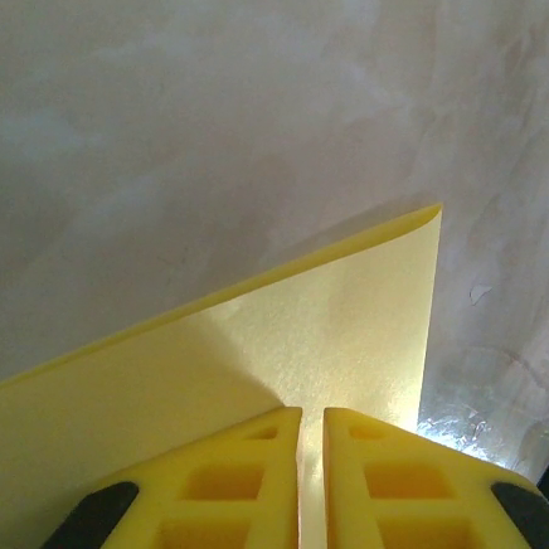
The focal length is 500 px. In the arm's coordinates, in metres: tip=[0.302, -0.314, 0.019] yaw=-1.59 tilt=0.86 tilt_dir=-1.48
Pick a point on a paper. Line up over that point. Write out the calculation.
Paper: at (292, 335)
Going straight down, the gripper lands at: (295, 420)
Error right in the picture ≈ 0.000 m
Error up in the picture ≈ 0.020 m
Picture right, in the arm's axes = (cos(yaw), sin(yaw)) = (cos(-1.59), sin(-1.59)) = (-0.019, -1.000)
Picture up, in the arm's axes = (-sin(yaw), cos(yaw)) = (1.000, -0.019)
Move = error right × picture right + error up × picture up = 0.000 × (-0.019, -1.000) + 0.020 × (1.000, -0.019) = (0.020, 0.000) m
Target = tip + move = (0.302, -0.314) + (0.020, 0.000) = (0.322, -0.314) m
Distance to move = √(0.020² + 0.000²) = 0.02000 m
Lined up before moving (within 0.02 m)? 0.02000 ≥ 0.02, so no
